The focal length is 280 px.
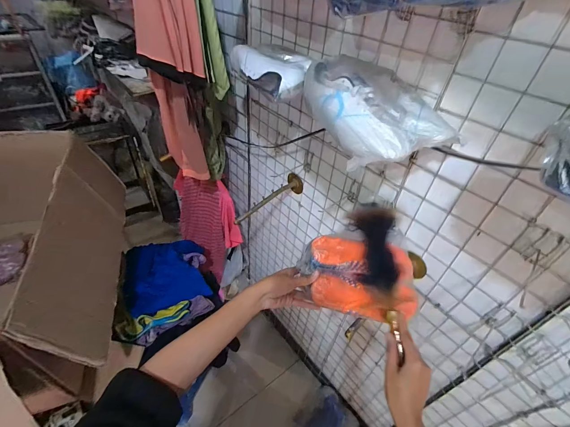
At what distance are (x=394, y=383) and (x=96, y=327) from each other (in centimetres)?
66.0

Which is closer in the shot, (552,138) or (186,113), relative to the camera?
(552,138)

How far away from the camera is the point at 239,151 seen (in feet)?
3.722

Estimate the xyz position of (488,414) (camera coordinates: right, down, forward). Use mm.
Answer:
(496, 491, 677)

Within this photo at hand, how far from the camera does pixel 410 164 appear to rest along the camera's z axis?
58.7 centimetres

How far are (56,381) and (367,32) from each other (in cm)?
100.0

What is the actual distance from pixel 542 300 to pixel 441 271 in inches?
6.76

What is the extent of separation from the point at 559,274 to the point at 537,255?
0.145 ft

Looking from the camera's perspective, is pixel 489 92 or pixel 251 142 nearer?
pixel 489 92

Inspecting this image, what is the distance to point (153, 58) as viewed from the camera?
0.630 meters

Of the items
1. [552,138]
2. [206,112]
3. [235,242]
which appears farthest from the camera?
[235,242]

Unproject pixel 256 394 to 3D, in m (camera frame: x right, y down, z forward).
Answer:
(-0.140, 0.879, 1.350)

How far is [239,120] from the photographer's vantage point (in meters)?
1.057

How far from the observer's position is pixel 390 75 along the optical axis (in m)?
0.483

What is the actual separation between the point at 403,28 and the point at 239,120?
683mm

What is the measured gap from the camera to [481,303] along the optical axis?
583mm

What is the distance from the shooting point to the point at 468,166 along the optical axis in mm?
507

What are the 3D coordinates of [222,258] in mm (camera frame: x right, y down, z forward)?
(-293, 209, 1301)

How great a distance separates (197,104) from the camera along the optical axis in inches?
32.08

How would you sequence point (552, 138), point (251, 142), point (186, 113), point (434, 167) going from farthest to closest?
point (251, 142)
point (186, 113)
point (434, 167)
point (552, 138)

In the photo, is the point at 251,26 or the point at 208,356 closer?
the point at 208,356

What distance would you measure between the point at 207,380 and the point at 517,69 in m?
1.558

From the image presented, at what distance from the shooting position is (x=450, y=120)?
1.638ft
